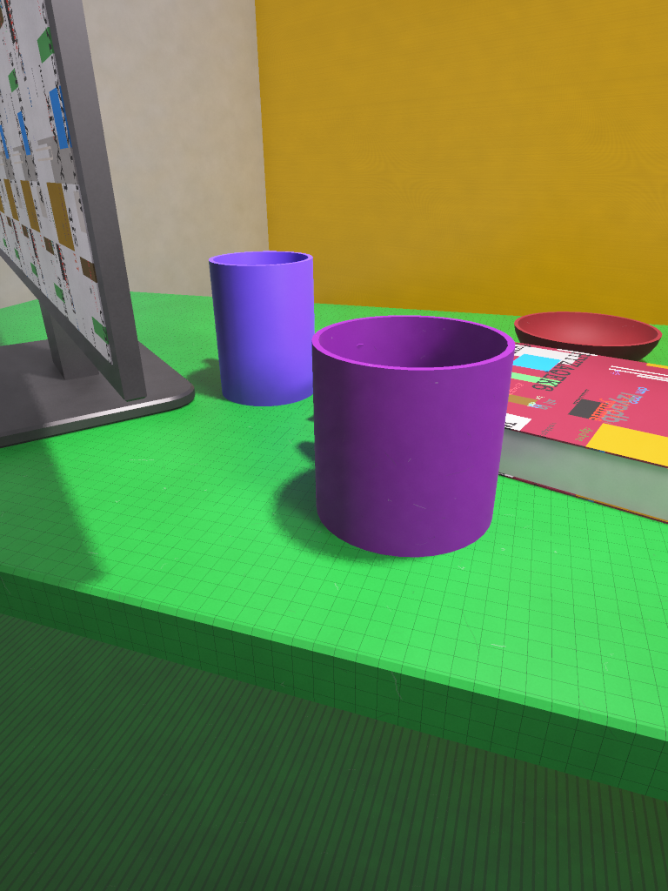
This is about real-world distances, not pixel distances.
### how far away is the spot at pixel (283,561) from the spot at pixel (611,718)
It comes to 0.133 m.

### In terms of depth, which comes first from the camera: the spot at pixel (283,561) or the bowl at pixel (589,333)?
The spot at pixel (283,561), by the look of it.

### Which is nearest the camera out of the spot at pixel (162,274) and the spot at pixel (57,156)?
The spot at pixel (57,156), it seems.

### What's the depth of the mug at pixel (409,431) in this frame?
That's 0.221 m.

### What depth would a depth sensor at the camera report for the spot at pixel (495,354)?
0.261 m.

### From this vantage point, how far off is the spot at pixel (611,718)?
Estimated at 0.175 m.

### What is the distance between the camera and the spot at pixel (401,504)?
The spot at pixel (401,504) sits about 0.236 m away.

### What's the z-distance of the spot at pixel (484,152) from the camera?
Its depth is about 3.138 m.

